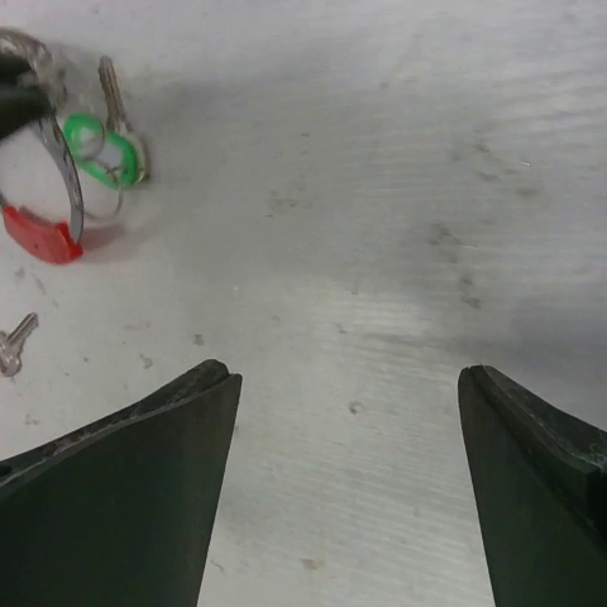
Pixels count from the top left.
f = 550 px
<question>For lining up with the red-tagged key at <42, 237>, which lateral direction is correct for the gripper?</question>
<answer>Left.</answer>
<question>Name the horizontal side of the bare silver key at <4, 342>, as seen in the picture, where the gripper is.</question>
<answer>Right.</answer>
<question>Does the bare silver key at <4, 342> need to move down or up in the image so that it reaches the red-tagged key at <42, 237>?</question>
<answer>Up.</answer>
